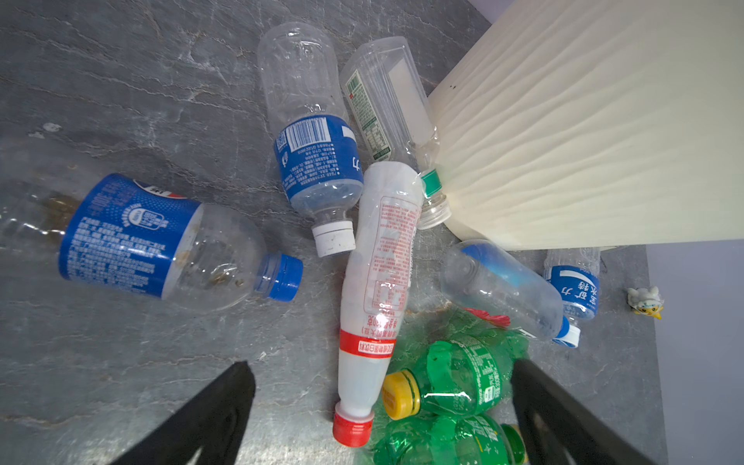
With x increasing rightward in the image, would sorting the list [the green bottle located at (455, 383), the white cap located at (334, 235)] by ascending x leave it unchanged?
No.
If a tracker's offset is estimated x minus true x (rightward positive), and it put the estimate on the white cap located at (334, 235) when the truth was the green bottle located at (455, 383), is the offset positive or negative?
Negative.
